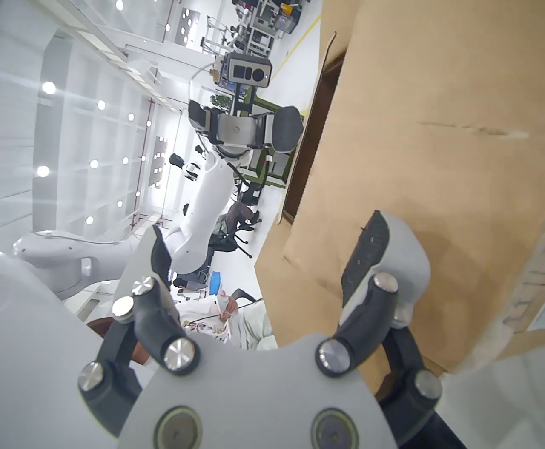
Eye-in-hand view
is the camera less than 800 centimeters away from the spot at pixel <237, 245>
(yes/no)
Yes.

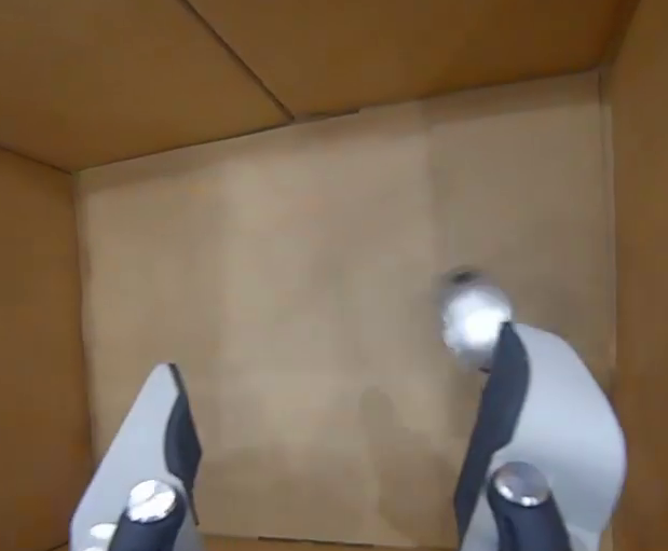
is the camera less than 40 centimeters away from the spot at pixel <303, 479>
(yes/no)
Yes.

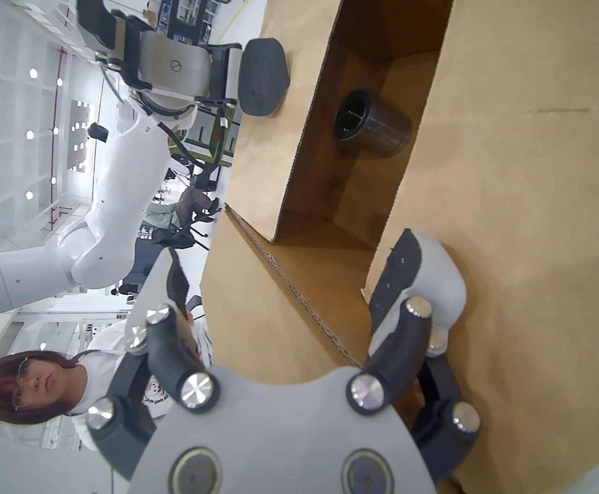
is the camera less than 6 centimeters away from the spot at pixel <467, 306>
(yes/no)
No.

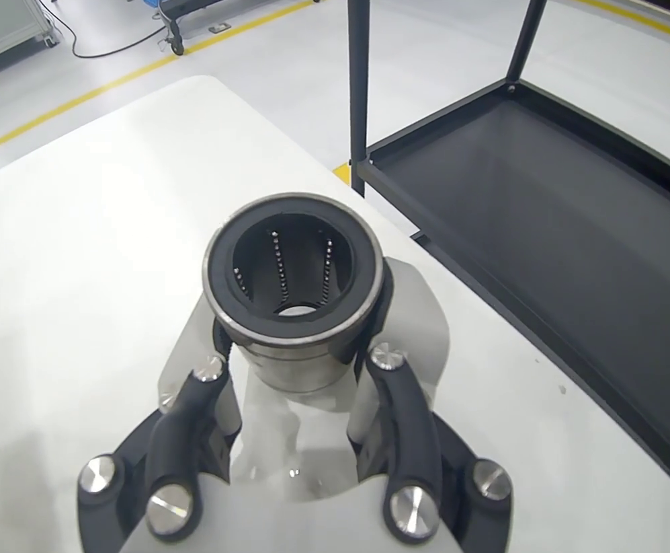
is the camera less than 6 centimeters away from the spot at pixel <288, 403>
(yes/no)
No.

